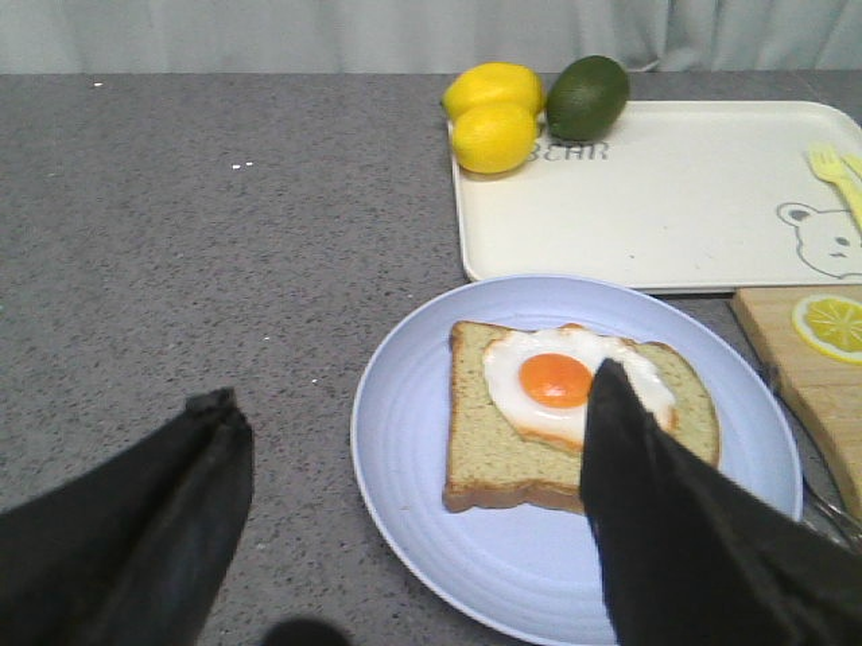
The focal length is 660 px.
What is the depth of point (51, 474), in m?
0.351
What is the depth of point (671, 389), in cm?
36.2
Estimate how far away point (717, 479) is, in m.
0.083
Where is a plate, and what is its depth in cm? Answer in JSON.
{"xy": [516, 568], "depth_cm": 31.1}
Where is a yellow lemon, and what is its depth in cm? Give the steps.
Location: (494, 81)
Edges: (445, 93), (542, 86)
Apparent size = √((542 - 445)² + (93 - 86)²) = 97 px
Actual size ≈ 8.4 cm
Distance = focal length × actual size / apparent size = 660 × 8.4 / 97 = 57.2 cm
